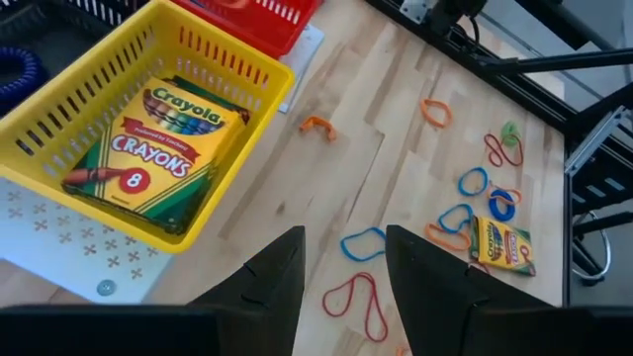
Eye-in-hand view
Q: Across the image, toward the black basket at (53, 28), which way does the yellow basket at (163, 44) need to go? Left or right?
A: left
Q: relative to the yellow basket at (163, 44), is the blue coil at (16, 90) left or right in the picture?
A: left
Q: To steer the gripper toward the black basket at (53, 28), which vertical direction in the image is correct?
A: up
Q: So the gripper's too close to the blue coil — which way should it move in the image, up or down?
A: down
